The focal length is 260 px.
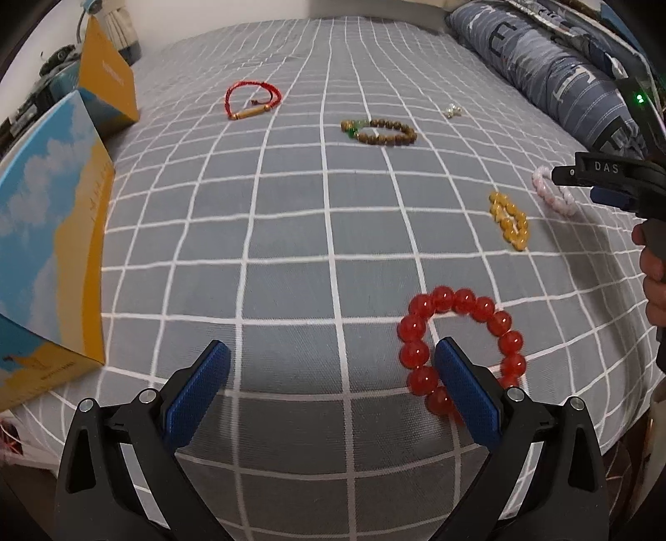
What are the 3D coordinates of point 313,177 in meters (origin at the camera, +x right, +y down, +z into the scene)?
(-0.013, -0.069, 0.175)

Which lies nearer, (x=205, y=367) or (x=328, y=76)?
(x=205, y=367)

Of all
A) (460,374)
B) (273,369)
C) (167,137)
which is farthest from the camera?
(167,137)

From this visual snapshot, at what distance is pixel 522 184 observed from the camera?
0.191m

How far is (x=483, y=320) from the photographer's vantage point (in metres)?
0.123

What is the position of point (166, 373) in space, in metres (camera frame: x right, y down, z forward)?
(-0.085, 0.052, 0.105)

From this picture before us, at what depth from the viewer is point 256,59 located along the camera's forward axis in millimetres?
437

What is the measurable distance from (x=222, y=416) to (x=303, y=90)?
37.2 cm

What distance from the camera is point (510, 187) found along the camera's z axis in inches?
7.35

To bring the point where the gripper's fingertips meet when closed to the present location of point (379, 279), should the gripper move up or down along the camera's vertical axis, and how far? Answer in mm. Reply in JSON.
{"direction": "up", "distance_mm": 32}

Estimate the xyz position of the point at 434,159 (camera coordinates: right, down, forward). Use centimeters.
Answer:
(9.0, -9.8, 19.3)

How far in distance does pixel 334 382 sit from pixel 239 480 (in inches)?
2.60

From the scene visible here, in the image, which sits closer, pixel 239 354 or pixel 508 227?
pixel 239 354

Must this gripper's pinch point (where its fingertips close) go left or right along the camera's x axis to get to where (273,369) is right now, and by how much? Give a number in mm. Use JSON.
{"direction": "left", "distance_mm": 26}

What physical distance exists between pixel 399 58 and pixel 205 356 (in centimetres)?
74.3

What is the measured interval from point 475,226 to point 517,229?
1.74 inches

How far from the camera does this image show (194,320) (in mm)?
122

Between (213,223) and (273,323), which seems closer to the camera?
(273,323)

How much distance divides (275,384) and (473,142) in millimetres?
286

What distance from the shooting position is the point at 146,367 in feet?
0.348

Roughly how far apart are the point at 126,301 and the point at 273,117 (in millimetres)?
222

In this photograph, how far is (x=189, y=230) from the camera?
15.4cm

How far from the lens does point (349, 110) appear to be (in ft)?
0.789

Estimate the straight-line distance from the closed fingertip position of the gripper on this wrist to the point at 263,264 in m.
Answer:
0.055

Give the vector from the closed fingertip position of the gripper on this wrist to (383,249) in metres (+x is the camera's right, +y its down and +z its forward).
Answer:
(0.031, -0.048, 0.016)

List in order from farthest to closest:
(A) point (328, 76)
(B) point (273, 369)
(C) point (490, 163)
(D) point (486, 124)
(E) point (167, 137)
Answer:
(A) point (328, 76) > (D) point (486, 124) > (E) point (167, 137) > (C) point (490, 163) > (B) point (273, 369)

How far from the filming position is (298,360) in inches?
4.43
